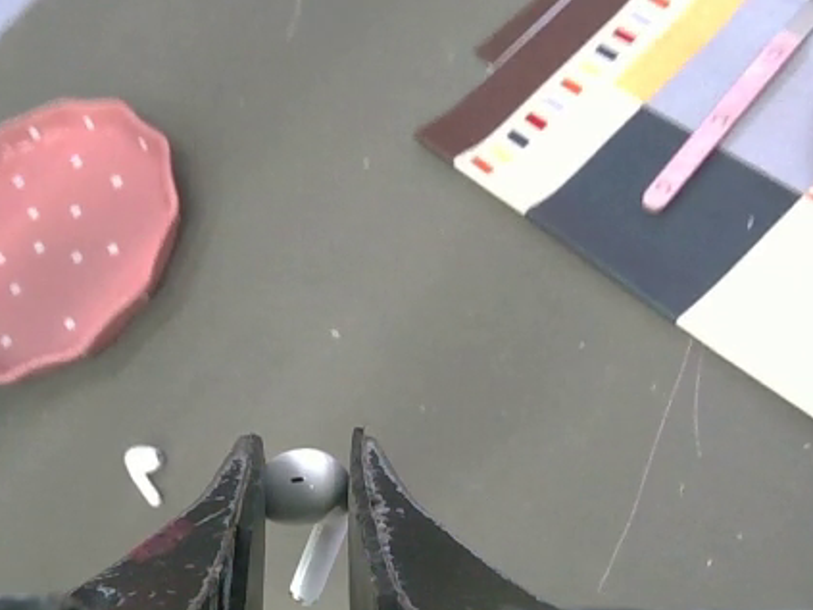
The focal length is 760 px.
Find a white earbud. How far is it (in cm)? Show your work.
Position in the image: (143, 460)
Edges: (141, 494), (145, 446)
Size in the image = sqrt((145 - 141)^2 + (494 - 446)^2) = 48 px
True size: about 2.5 cm
Distance from the camera = focal length * true size / size in the image = 760 * 2.5 / 48 = 39.6 cm
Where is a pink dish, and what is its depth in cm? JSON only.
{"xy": [39, 241], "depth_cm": 47.4}
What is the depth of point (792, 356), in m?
0.321
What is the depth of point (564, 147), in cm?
39.7
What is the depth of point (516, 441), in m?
0.347
